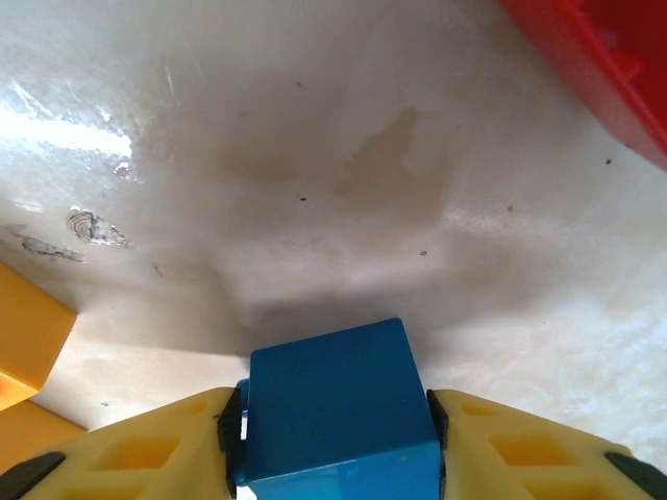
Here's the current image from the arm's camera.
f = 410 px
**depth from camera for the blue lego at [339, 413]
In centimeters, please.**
around 8.4 cm

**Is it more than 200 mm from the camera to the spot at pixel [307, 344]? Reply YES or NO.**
NO

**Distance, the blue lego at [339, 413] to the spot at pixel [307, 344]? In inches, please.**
around 0.8 in

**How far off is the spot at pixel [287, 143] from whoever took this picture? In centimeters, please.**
around 6.9 cm

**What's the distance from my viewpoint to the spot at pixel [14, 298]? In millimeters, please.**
around 75 mm

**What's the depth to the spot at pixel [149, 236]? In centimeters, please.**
around 7.7 cm

